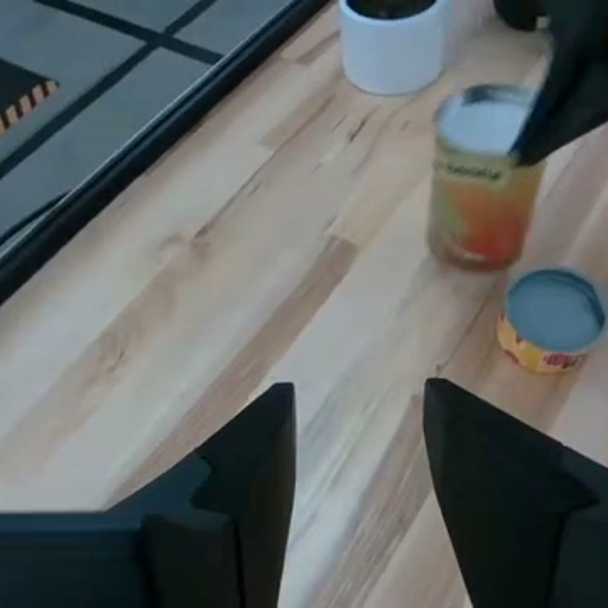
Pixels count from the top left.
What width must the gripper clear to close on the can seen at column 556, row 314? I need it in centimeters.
6.0 centimeters
